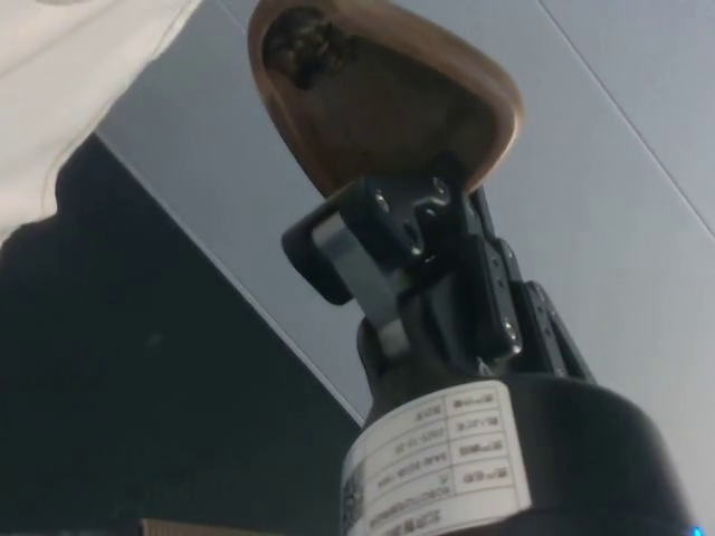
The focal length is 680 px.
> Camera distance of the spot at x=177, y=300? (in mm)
1061 mm.
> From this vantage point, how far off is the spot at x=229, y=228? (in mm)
1043 mm.
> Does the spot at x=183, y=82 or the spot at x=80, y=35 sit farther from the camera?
The spot at x=183, y=82.
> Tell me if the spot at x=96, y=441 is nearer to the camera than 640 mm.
Nope.
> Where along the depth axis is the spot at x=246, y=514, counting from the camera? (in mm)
1124 mm.
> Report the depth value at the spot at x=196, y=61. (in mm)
944 mm.
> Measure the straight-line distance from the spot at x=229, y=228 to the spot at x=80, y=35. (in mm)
635 mm.
